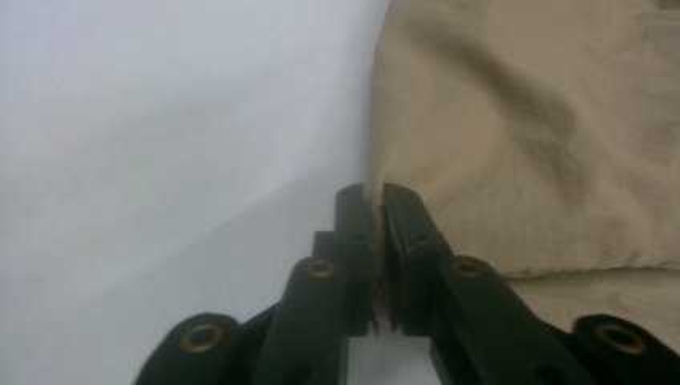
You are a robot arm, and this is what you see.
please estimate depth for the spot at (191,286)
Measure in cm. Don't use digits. twelve centimetres
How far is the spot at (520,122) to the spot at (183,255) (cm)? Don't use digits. fifteen centimetres
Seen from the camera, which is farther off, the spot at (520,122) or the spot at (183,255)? the spot at (520,122)
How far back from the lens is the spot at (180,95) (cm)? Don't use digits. fifteen centimetres
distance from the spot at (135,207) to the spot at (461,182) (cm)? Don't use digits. twelve centimetres
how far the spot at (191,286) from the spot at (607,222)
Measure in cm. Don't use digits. sixteen centimetres
